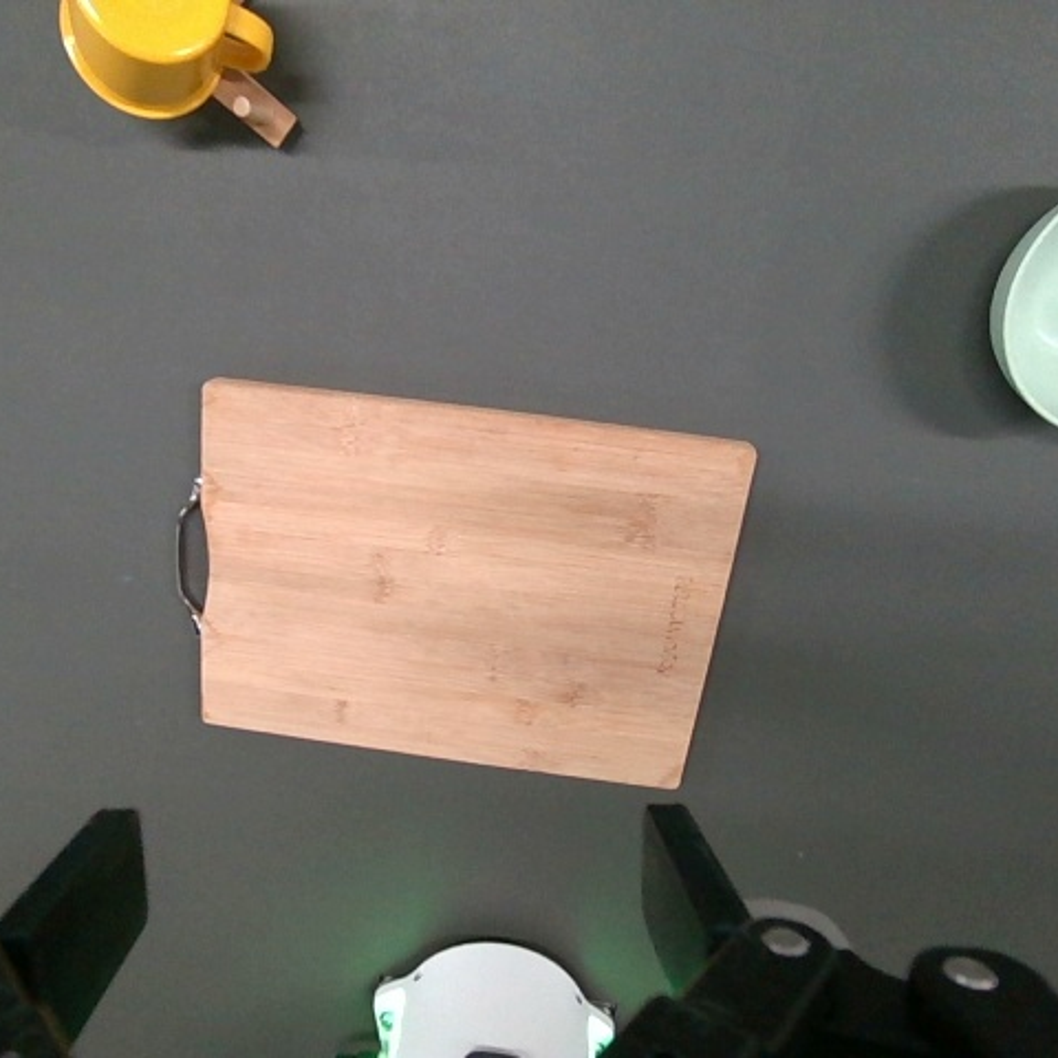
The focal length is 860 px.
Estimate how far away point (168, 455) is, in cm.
53.7
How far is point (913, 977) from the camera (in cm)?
9.9
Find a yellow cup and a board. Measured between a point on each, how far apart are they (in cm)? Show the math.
Yellow cup: at (150, 56), depth: about 36.6 cm
Board: at (479, 585), depth: about 53.9 cm
Offset in the image plane: about 28.0 cm
Depth offset = 53.9 - 36.6 = 17.3 cm
Straight-line distance = sqrt(offset in the image plane^2 + depth offset^2) = sqrt(28.0^2 + 17.3^2) = 32.9 cm
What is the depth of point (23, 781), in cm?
62.9
